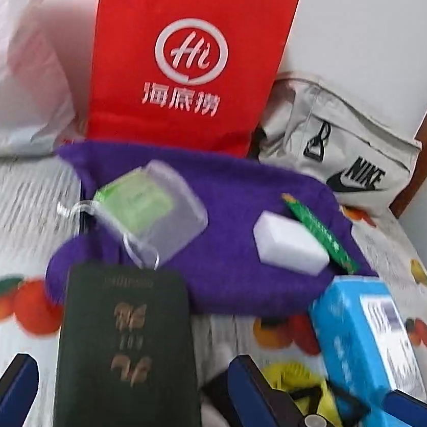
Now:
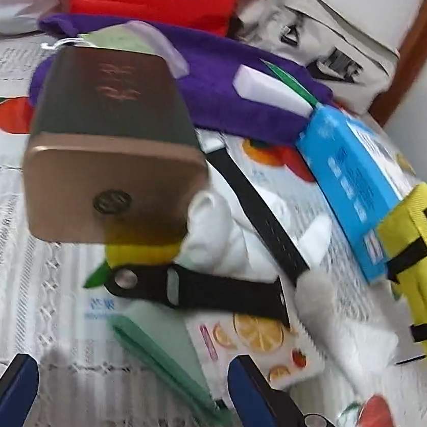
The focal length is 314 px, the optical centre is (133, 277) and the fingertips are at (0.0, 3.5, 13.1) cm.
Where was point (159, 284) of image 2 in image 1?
out of view
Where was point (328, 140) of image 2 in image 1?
[338, 321]
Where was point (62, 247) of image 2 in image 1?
out of view
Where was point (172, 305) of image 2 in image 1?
out of view
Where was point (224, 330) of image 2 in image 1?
out of view
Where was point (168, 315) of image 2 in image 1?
out of view
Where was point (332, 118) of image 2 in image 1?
[345, 296]
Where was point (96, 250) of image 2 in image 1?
out of view
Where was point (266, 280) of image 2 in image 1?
out of view
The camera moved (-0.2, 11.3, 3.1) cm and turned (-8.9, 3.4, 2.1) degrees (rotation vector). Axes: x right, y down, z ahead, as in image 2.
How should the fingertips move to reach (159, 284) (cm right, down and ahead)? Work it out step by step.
Same point in image 1: out of view, so can't triangulate
Estimated depth ≈ 15.1 cm
Right of the camera = (x − centre x) × depth / focal length = (159 − 133) × 15.1 / 314 = 1.3 cm
Down from the camera = (y − centre y) × depth / focal length = (284 − 277) × 15.1 / 314 = 0.3 cm
Offset = (right, down, depth) − fingertips = (1.3, 0.3, 15.1) − (0.0, 3.5, 13.1) = (1.3, -3.2, 2.0) cm
Between the fingers? no
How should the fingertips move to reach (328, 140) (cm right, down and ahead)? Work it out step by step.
Same point in image 1: (338, 321)
Lens distortion: too large to triangulate
Estimated depth ≈ 21.6 cm
Right of the camera ≈ 17.0 cm
Down from the camera ≈ -11.9 cm
Offset = (right, down, depth) − fingertips = (17.0, -11.9, 21.6) − (0.0, 3.5, 13.1) = (17.0, -15.4, 8.5) cm
Between the fingers? no
